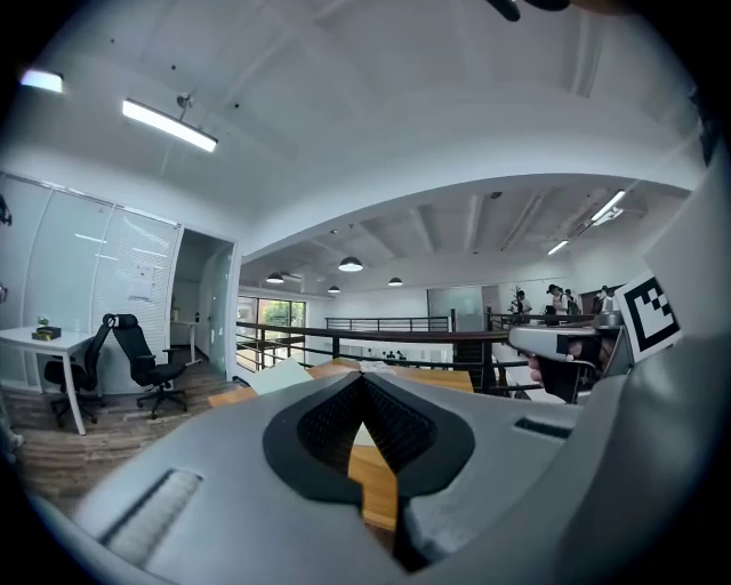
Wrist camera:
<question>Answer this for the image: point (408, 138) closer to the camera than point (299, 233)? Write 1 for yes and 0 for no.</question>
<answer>1</answer>
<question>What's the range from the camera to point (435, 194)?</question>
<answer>Point (435, 194) sits about 4.3 feet away.</answer>
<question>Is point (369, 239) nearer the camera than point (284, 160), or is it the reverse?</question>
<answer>Point (284, 160) is closest.</answer>
